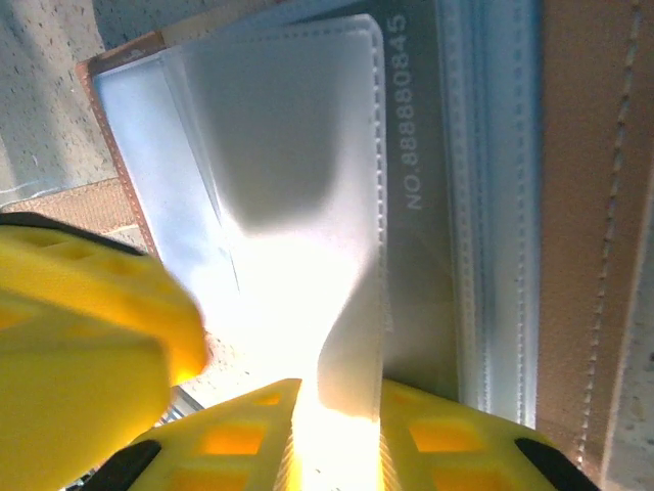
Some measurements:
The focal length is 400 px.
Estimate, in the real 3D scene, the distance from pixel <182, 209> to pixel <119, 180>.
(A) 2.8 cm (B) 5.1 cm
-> B
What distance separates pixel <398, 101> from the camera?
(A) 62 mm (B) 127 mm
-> A
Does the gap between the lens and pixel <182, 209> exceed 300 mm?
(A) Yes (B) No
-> B
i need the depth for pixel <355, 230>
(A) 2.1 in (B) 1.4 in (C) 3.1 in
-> C
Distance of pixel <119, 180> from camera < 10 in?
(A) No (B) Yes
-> B
